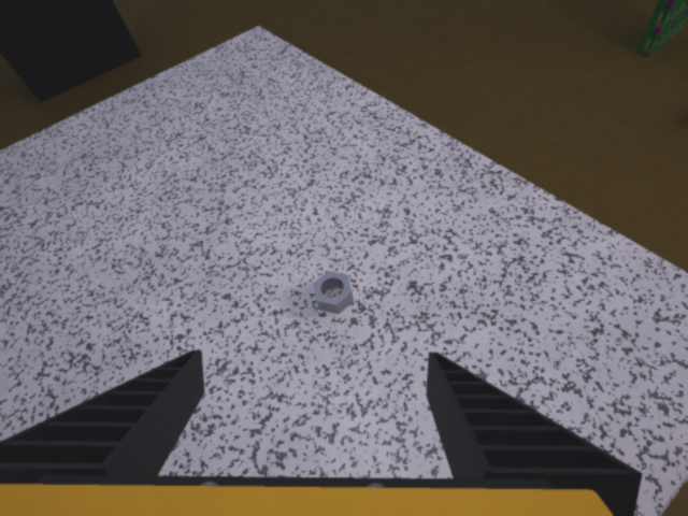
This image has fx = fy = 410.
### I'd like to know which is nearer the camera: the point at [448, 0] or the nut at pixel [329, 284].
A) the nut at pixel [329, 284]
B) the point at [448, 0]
A

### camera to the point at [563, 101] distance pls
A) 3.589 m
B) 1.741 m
B

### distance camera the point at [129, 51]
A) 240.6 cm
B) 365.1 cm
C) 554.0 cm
A

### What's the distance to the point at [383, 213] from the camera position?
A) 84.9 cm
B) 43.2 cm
B

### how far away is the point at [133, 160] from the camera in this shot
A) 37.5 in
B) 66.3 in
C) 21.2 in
C

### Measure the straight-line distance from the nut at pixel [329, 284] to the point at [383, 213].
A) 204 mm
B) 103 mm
B

